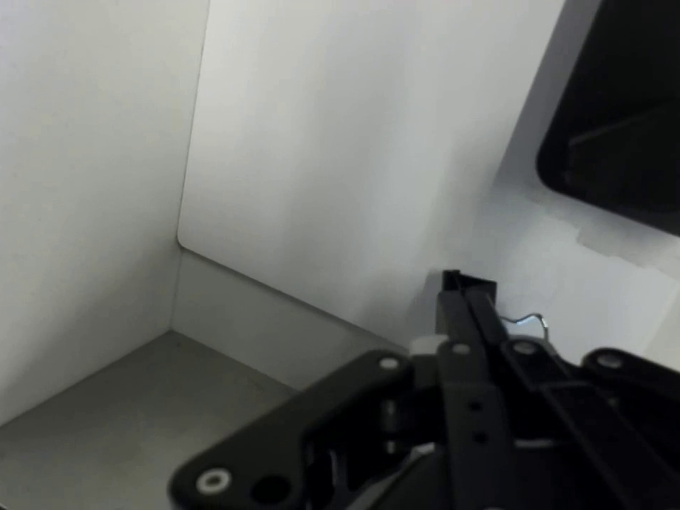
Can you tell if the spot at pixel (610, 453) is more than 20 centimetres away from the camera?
No.

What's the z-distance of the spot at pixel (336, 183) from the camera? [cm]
About 21 centimetres from the camera.

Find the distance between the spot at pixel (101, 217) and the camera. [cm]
Roughly 20 centimetres from the viewpoint.

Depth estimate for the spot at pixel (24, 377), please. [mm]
Roughly 200 millimetres.

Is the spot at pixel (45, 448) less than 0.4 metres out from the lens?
Yes.

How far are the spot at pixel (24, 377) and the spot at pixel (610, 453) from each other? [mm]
Roughly 199 millimetres in a straight line.

